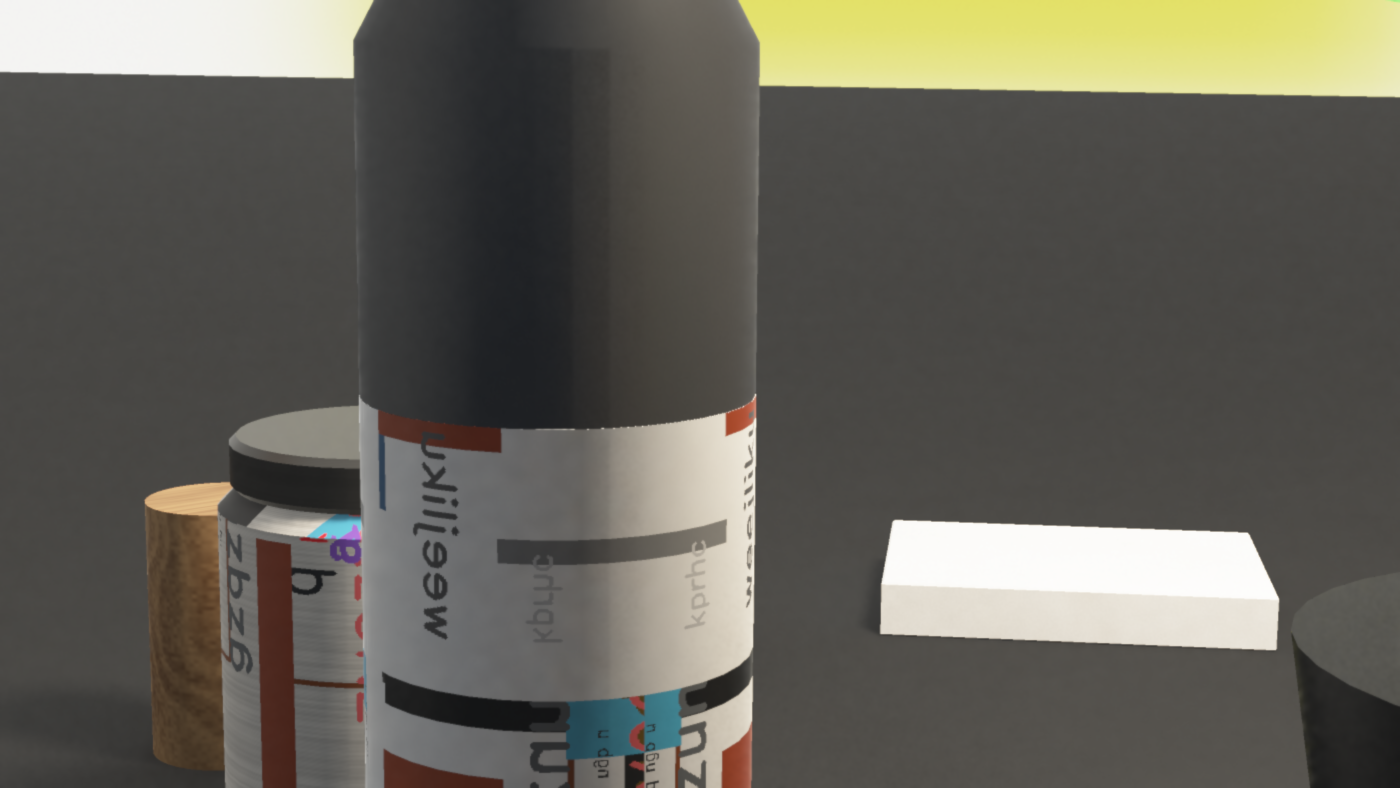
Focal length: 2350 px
Operator: Estimate how far from the lens the box at <1077, 586> is. Roughly is fine.
Robot: 884 millimeters.
Operator: How far back from the lens is pixel <469, 780>? Roughly is fine.
Robot: 497 millimeters.
Operator: Can you see whether pixel <870, 243> or pixel <356, 646> is farther from the camera?
Robot: Pixel <870, 243>.
Operator: does pixel <965, 543> sit closer to the lens than pixel <485, 610> does
Robot: No.
Operator: What's the distance to pixel <555, 569> from the camera position? Roughly is fine.
Robot: 486 millimeters.
Operator: Distance of pixel <1105, 148> from the lens? Roughly is fine.
Robot: 3419 millimeters.
